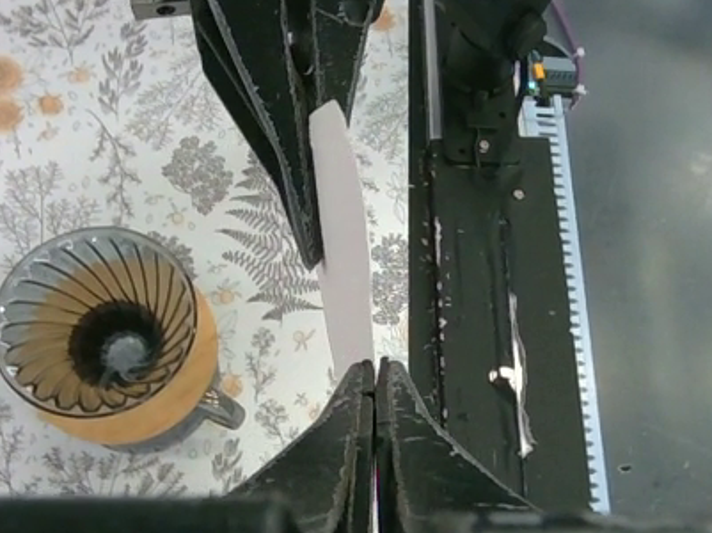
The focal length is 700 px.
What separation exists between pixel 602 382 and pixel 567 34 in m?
0.348

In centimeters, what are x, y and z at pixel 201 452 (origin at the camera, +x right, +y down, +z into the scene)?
(-11.5, 13.9, 52.0)

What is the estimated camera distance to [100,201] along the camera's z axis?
58.7cm

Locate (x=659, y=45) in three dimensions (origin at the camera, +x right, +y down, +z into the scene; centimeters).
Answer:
(30.8, -22.4, 69.6)

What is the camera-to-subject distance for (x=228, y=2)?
6.49 inches

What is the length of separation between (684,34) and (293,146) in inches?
25.87

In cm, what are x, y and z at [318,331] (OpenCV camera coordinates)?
(-3.0, 5.2, 56.0)

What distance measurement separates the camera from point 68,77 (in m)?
0.628

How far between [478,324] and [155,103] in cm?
34.2

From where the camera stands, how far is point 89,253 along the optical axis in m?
0.412

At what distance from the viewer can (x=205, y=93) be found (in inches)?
24.94

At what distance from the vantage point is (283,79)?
180mm

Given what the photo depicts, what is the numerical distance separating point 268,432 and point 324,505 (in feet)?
1.535

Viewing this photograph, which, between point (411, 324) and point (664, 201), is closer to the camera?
point (411, 324)

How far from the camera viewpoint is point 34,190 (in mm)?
585

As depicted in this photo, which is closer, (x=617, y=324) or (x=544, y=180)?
(x=617, y=324)

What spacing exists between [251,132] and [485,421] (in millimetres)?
385

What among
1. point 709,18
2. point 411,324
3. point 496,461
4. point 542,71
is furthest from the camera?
point 709,18

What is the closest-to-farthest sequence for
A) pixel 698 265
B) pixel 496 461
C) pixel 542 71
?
pixel 496 461, pixel 698 265, pixel 542 71

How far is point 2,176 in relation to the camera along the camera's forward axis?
1.928ft

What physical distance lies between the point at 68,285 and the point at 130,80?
27.8 centimetres

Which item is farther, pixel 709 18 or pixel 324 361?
pixel 709 18

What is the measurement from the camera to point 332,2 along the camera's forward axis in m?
0.171
